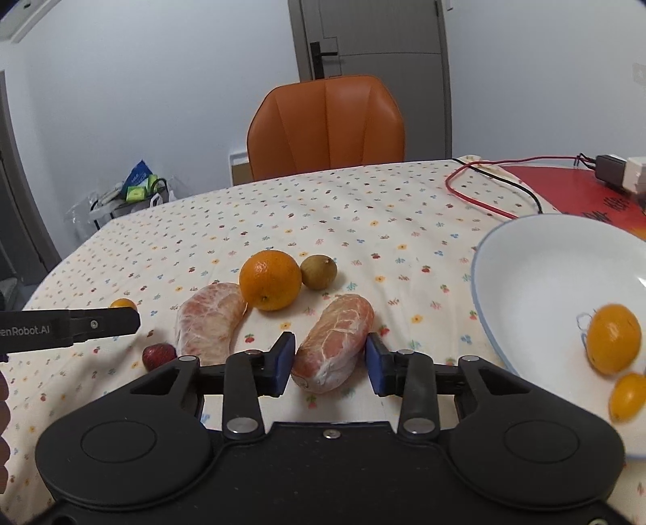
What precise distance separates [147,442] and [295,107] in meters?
0.980

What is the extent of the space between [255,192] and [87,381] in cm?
34.7

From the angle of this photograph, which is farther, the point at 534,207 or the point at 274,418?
the point at 534,207

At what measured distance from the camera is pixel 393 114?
30.13 inches

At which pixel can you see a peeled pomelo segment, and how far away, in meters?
(332, 341), 0.132 meters

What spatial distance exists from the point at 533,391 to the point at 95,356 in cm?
28.5

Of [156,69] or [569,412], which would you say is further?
[156,69]

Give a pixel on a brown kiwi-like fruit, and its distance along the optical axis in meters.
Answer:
(318, 271), 0.215 meters

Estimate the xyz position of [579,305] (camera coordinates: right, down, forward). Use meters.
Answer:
(0.176, 0.027, 0.160)

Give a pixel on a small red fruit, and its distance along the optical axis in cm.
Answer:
(158, 355), 16.3 cm

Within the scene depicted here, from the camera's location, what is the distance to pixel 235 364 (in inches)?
3.39

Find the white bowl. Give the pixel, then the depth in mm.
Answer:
(537, 266), 188 mm

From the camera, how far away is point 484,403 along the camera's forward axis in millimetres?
61

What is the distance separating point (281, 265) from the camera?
0.653 ft

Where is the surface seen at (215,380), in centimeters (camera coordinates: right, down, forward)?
(-3.7, 3.6, 8.6)

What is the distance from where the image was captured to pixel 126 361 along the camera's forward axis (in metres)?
0.182

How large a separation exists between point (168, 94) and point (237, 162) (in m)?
0.683

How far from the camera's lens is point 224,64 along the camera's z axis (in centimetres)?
141.2

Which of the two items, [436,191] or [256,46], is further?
[256,46]

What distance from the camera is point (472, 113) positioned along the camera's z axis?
4.365ft

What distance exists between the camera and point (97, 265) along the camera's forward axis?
32.4 centimetres

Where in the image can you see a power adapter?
[611, 170]

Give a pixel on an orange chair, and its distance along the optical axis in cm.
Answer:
(326, 128), 89.2 cm
